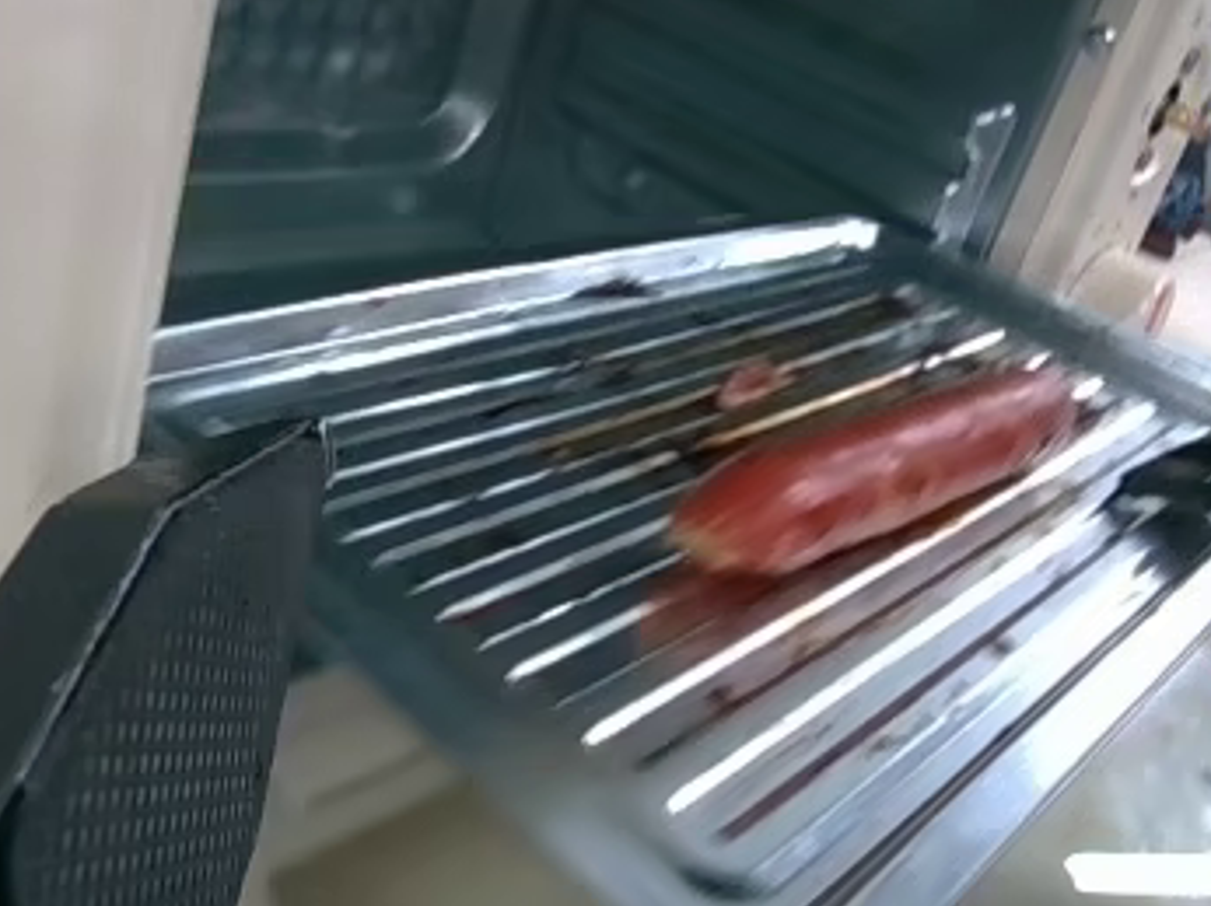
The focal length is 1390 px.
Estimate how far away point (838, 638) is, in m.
0.23
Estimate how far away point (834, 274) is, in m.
0.39
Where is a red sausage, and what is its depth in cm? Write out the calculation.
Pixel: (817, 494)
Edges: (856, 422), (897, 526)
Apparent span = sqrt((897 - 856)^2 + (526 - 422)^2) = 112 px
Real span: about 2.2 cm
Distance from the camera = focal length * real span / apparent span = 1390 * 2.2 / 112 = 27.3 cm
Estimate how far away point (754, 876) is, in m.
0.17
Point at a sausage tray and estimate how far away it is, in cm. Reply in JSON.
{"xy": [778, 767], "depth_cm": 19.9}
